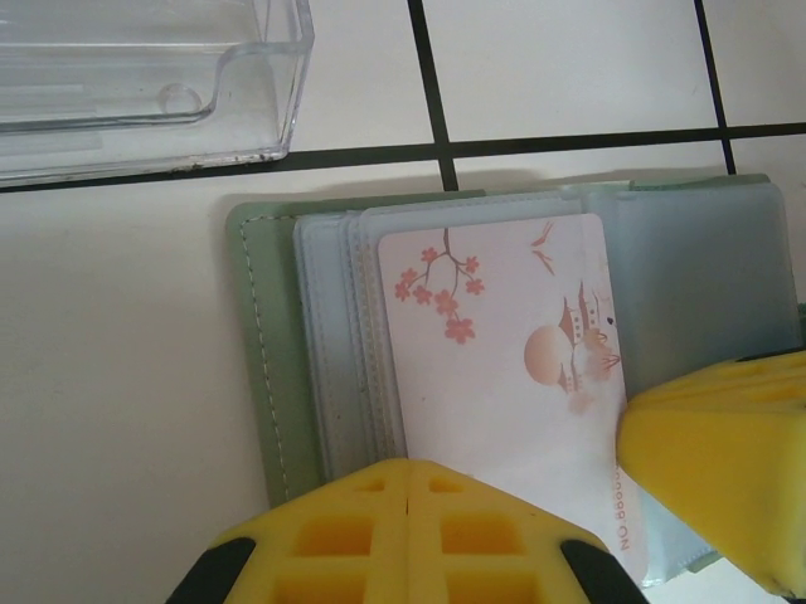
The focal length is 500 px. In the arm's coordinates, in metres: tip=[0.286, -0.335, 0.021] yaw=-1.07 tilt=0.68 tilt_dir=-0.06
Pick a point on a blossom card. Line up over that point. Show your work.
Blossom card: at (504, 378)
Spot straight below the gripper: (383, 471)
Offset right in the image ≈ 0.022 m
Offset up in the image ≈ 0.020 m
Image right, in the arm's axes = (cos(yaw), sin(yaw)) = (cos(-1.07), sin(-1.07)) = (0.480, -0.877)
Image up, in the arm's axes = (-sin(yaw), cos(yaw)) = (0.877, 0.480)
Move = offset right × image right + offset up × image up = 0.022 × (0.480, -0.877) + 0.020 × (0.877, 0.480) = (0.028, -0.010) m
Target = tip + move = (0.286, -0.335) + (0.028, -0.010) = (0.314, -0.345) m
Length of the move = √(0.028² + (-0.010)²) = 0.030 m
Already lined up (within 0.02 m)? 0.030 ≥ 0.02, so no
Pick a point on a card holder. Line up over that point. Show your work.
Card holder: at (258, 378)
Spot straight below the gripper: (383, 471)
Offset right in the image ≈ -0.027 m
Offset up in the image ≈ 0.020 m
Image right, in the arm's axes = (cos(yaw), sin(yaw)) = (cos(-1.07), sin(-1.07)) = (0.480, -0.877)
Image up, in the arm's axes = (-sin(yaw), cos(yaw)) = (0.877, 0.480)
Move = offset right × image right + offset up × image up = -0.027 × (0.480, -0.877) + 0.020 × (0.877, 0.480) = (0.005, 0.033) m
Target = tip + move = (0.286, -0.335) + (0.005, 0.033) = (0.291, -0.302) m
Length of the move = √(0.005² + 0.033²) = 0.033 m
Already lined up (within 0.02 m)? 0.033 ≥ 0.02, so no
